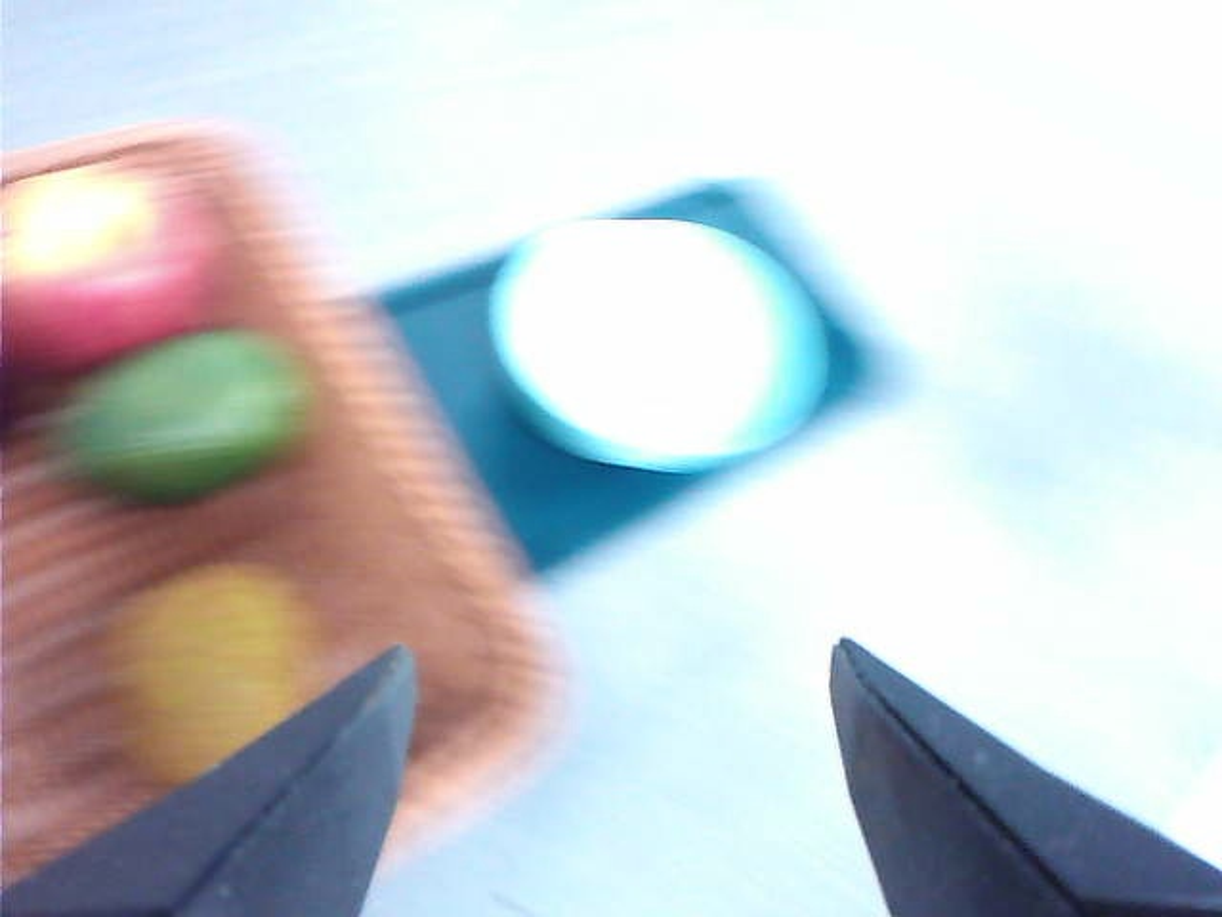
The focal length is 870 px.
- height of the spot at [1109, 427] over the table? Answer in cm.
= 0.0
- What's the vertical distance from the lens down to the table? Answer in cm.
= 34.8
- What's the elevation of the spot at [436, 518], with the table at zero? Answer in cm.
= 6.1
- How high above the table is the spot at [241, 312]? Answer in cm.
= 3.7
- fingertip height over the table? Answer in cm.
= 22.9
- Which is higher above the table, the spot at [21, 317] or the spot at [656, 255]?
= spot at [21, 317]
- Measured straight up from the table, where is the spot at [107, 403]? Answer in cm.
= 5.7
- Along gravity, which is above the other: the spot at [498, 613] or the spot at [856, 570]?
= spot at [498, 613]
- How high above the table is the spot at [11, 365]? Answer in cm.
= 4.4
